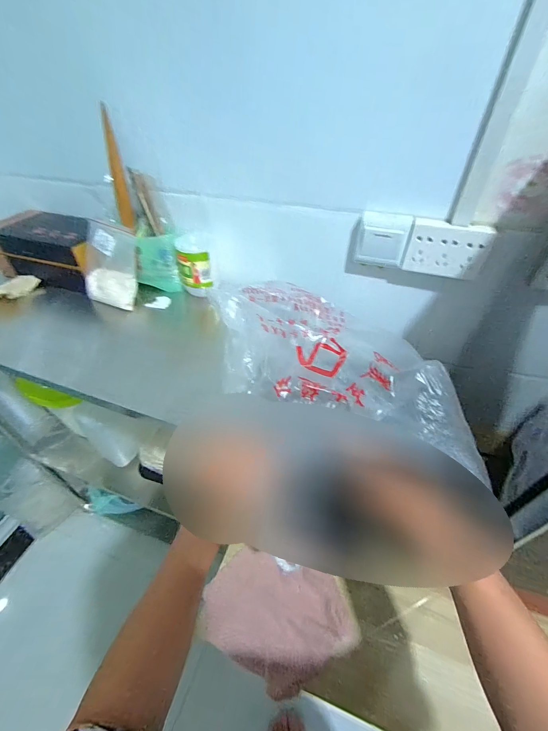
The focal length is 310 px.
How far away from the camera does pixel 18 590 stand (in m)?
1.192

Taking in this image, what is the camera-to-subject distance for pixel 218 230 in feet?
2.330

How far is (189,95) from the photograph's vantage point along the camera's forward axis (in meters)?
0.585

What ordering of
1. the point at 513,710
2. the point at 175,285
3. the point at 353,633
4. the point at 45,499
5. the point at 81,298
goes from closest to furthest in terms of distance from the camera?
the point at 513,710
the point at 353,633
the point at 175,285
the point at 81,298
the point at 45,499

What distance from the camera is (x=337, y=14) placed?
537mm

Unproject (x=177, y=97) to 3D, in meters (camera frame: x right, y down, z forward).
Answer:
(-0.180, -0.501, 0.581)

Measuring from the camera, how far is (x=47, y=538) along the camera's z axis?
1266 millimetres

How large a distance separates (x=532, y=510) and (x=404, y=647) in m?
0.322

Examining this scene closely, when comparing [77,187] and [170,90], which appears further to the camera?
[77,187]

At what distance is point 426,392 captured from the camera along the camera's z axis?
0.458m

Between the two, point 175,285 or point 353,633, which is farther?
point 175,285

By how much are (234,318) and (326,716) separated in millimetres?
1236

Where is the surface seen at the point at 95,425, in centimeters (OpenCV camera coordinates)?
(-47.4, 15.9, 82.4)

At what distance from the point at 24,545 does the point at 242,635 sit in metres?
1.220

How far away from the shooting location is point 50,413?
1036 millimetres

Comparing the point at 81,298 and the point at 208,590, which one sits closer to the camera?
the point at 208,590

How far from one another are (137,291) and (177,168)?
0.888ft

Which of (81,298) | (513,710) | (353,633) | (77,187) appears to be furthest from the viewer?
(77,187)

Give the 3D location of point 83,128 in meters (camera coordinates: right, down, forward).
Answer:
(-0.636, -0.791, 1.038)

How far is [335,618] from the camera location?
0.513m

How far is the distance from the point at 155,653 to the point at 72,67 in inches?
57.16

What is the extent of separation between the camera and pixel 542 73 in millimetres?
384

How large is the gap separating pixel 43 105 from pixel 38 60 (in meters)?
0.106
